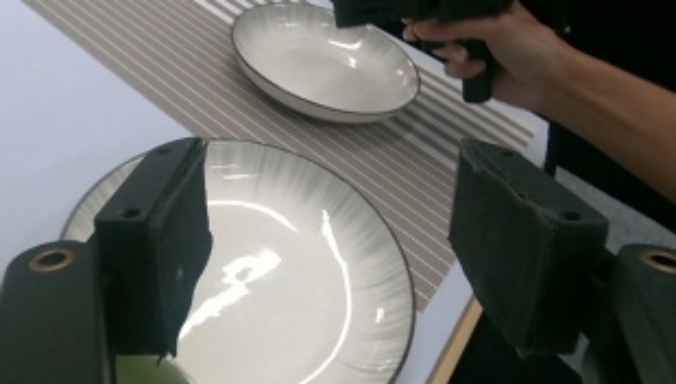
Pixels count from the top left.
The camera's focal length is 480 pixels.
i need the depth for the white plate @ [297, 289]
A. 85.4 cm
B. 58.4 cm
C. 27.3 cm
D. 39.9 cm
C
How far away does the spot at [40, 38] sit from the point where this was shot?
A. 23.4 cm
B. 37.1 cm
B
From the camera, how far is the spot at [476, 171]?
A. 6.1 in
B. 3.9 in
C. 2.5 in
B
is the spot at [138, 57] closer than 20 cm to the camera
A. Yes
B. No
B
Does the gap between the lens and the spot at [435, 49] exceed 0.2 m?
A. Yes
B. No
A
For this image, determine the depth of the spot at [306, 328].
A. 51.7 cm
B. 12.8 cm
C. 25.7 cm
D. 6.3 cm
C
